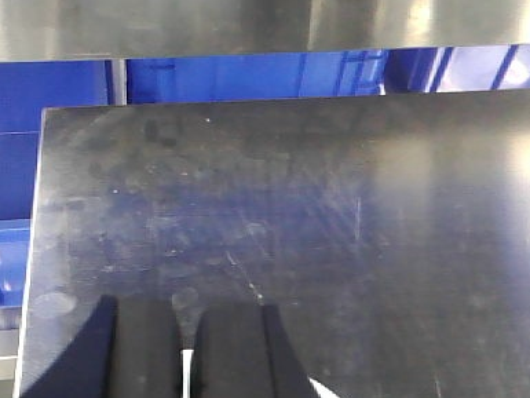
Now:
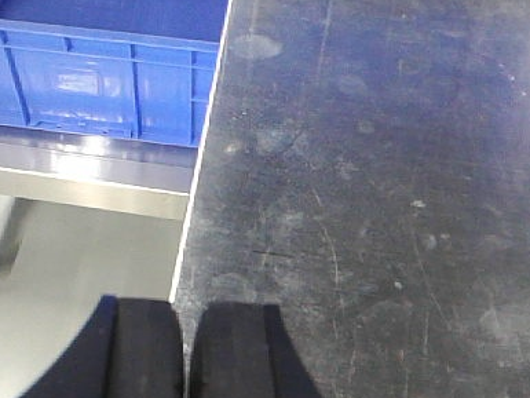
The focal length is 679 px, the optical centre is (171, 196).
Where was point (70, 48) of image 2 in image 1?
out of view
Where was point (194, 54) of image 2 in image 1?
hidden
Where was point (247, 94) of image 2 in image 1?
[49, 354]
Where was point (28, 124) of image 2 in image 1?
out of view
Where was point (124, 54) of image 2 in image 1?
out of view
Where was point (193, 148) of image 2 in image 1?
hidden
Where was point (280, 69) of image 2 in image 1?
[76, 323]
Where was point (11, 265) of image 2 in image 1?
out of view
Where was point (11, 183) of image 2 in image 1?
out of view
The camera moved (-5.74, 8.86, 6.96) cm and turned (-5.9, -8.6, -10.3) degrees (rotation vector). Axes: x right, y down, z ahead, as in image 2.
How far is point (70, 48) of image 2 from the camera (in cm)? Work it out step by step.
Same point in image 1: out of view, so can't triangulate
Estimated depth ≈ 70.2 cm
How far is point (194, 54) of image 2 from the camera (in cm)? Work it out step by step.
Same point in image 1: hidden, so can't triangulate
Estimated depth ≈ 68.3 cm
